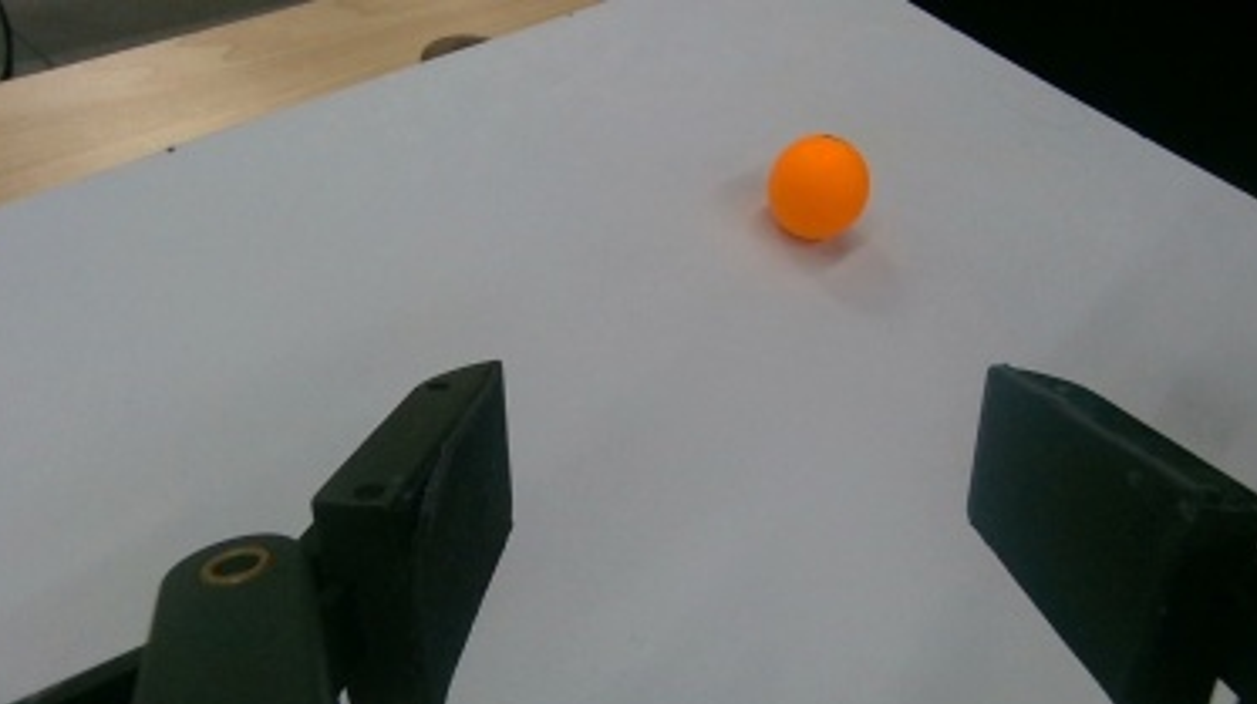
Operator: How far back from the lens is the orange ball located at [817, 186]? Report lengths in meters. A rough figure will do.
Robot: approximately 0.28 meters
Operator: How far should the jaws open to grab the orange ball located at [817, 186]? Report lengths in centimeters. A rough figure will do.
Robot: approximately 4 centimeters
